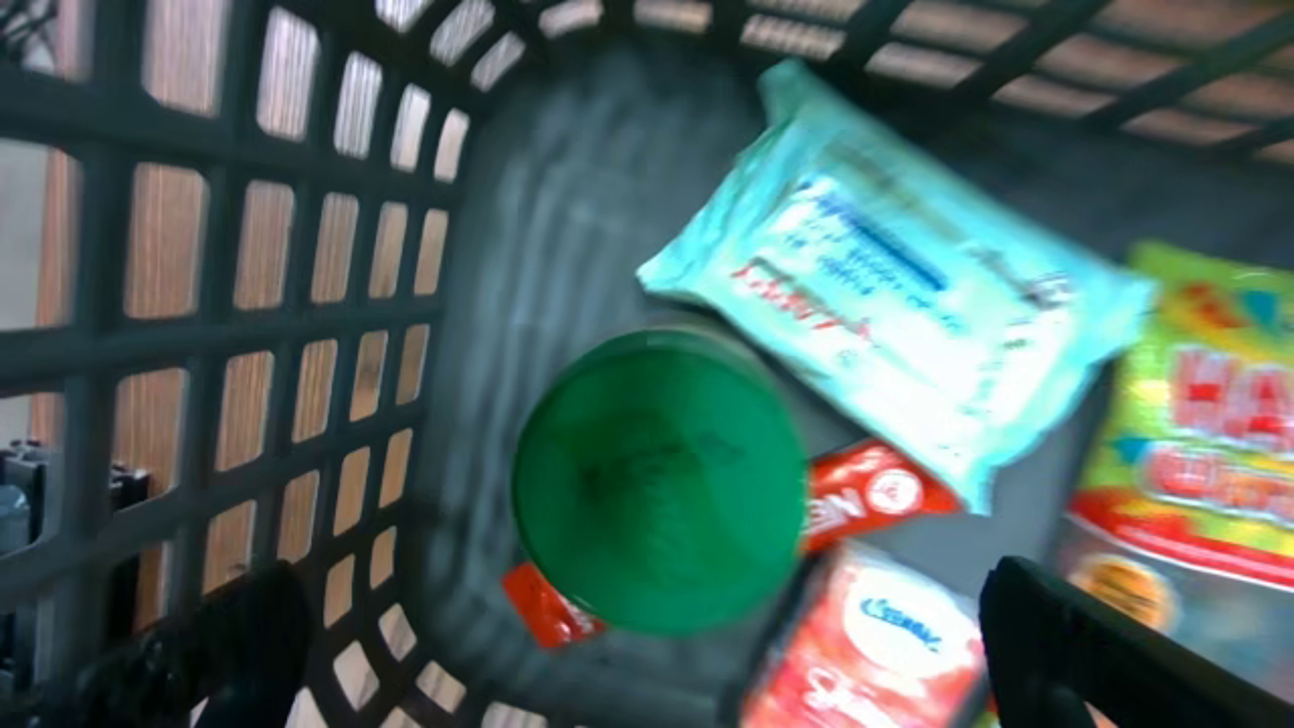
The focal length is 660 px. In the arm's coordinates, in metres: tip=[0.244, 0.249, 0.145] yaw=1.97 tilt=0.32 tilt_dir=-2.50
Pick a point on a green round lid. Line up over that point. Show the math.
Green round lid: at (652, 484)
Going straight down, the gripper lands at: (661, 490)
Gap right in the picture ≈ -0.001 m
Gap up in the picture ≈ 0.002 m
Picture right, in the arm's axes = (cos(yaw), sin(yaw)) = (cos(1.97), sin(1.97)) = (-0.389, 0.921)
Picture up, in the arm's axes = (-sin(yaw), cos(yaw)) = (-0.921, -0.389)
Move = gap right · picture right + gap up · picture up = -0.001 · (-0.389, 0.921) + 0.002 · (-0.921, -0.389) = (-0.001, -0.002) m
Target = tip + move = (0.244, 0.249) + (-0.001, -0.002) = (0.243, 0.247) m
Length of the move = √((-0.001)² + (-0.002)²) = 0.002 m
Lined up before moving (within 0.02 m)? 0.002 < 0.02, so yes
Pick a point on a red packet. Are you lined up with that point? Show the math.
Red packet: at (890, 638)
Going straight down, the gripper lands at: (661, 490)
Gap right in the picture ≈ 0.070 m
Gap up in the picture ≈ -0.066 m
Picture right, in the arm's axes = (cos(yaw), sin(yaw)) = (cos(1.97), sin(1.97)) = (-0.389, 0.921)
Picture up, in the arm's axes = (-sin(yaw), cos(yaw)) = (-0.921, -0.389)
Move = gap right · picture right + gap up · picture up = 0.070 · (-0.389, 0.921) + (-0.066) · (-0.921, -0.389) = (0.034, 0.090) m
Target = tip + move = (0.244, 0.249) + (0.034, 0.090) = (0.278, 0.339) m
Length of the move = √(0.034² + 0.090²) = 0.096 m
Lined up (within 0.02 m)? 0.096 ≥ 0.02, so no
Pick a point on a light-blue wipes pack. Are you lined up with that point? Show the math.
Light-blue wipes pack: at (900, 267)
Going straight down, the gripper lands at: (661, 490)
Gap right in the picture ≈ 0.064 m
Gap up in the picture ≈ 0.048 m
Picture right, in the arm's axes = (cos(yaw), sin(yaw)) = (cos(1.97), sin(1.97)) = (-0.389, 0.921)
Picture up, in the arm's axes = (-sin(yaw), cos(yaw)) = (-0.921, -0.389)
Move = gap right · picture right + gap up · picture up = 0.064 · (-0.389, 0.921) + 0.048 · (-0.921, -0.389) = (-0.069, 0.040) m
Target = tip + move = (0.244, 0.249) + (-0.069, 0.040) = (0.175, 0.289) m
Length of the move = √((-0.069)² + 0.040²) = 0.080 m
Lined up (within 0.02 m)? 0.080 ≥ 0.02, so no
